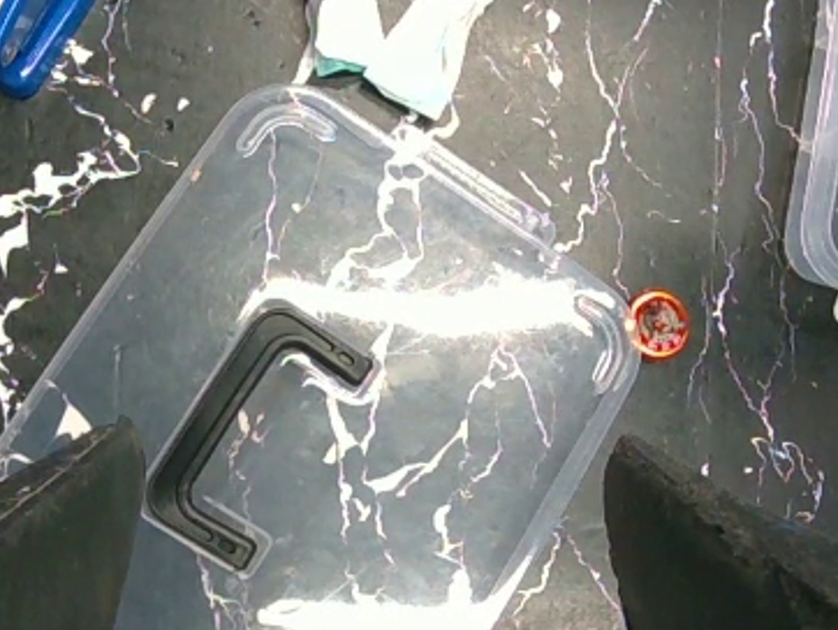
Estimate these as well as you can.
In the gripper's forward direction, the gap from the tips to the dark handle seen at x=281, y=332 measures 10.9 cm.
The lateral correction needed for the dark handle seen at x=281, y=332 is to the left.
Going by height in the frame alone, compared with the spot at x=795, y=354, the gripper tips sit lower.
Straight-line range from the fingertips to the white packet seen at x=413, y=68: 21.1 cm.
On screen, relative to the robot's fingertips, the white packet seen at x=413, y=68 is higher.
